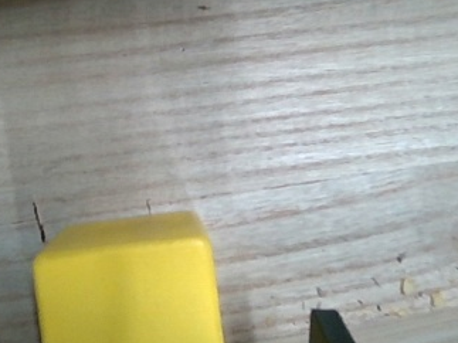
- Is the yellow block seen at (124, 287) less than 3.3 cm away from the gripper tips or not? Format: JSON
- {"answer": true}
